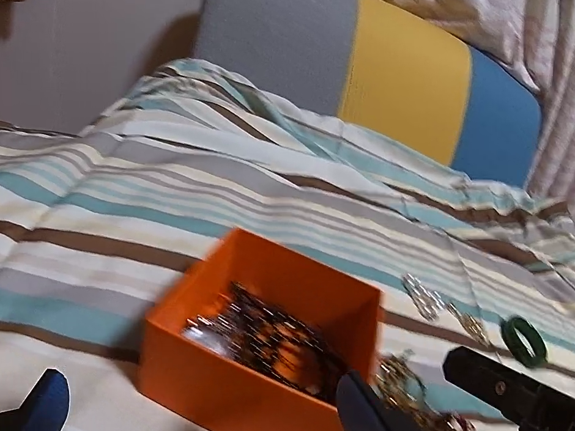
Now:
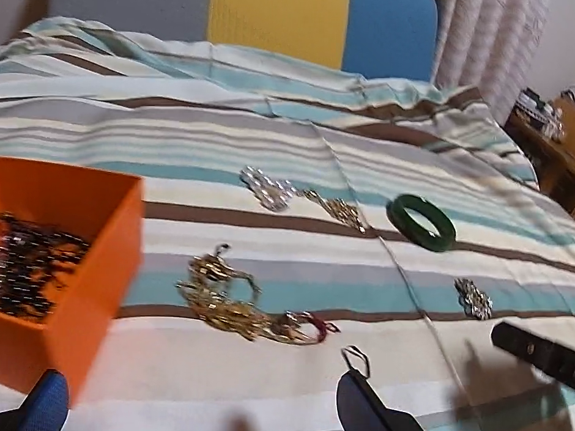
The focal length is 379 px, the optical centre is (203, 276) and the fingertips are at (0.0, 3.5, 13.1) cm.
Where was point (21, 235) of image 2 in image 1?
[250, 308]
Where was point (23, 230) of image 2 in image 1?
[252, 303]
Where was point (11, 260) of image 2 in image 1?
[246, 332]
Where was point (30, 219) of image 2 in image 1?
[256, 294]
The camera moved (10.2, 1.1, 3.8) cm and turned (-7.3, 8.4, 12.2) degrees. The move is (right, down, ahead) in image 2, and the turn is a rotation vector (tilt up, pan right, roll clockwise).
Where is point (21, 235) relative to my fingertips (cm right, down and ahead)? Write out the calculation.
Match in image 1: (250, 308)
Lens distortion: too large to triangulate
Depth by eye: about 20.1 cm
Right of the camera: about -10.6 cm
Down from the camera: about -2.4 cm
Offset = (right, down, depth) - fingertips = (-10.6, -2.4, 20.1) - (0.0, 3.5, 13.1) = (-10.6, -5.9, 7.0) cm
Is that point where the fingertips would close? no
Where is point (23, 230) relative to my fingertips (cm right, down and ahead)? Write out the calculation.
Match in image 1: (252, 303)
Lens distortion: too large to triangulate
Depth by eye: about 20.4 cm
Right of the camera: about -10.6 cm
Down from the camera: about -2.7 cm
Offset = (right, down, depth) - fingertips = (-10.6, -2.7, 20.4) - (0.0, 3.5, 13.1) = (-10.6, -6.2, 7.3) cm
Is that point where the fingertips would close? no
